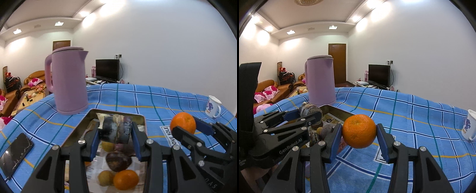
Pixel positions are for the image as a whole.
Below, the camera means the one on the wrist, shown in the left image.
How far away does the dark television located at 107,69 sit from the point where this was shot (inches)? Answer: 75.8
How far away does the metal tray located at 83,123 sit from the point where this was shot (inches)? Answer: 8.1
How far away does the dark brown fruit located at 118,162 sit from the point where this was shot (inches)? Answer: 4.8
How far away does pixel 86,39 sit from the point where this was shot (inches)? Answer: 94.3
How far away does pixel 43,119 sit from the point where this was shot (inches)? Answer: 9.2
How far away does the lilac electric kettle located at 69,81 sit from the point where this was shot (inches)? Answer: 10.0
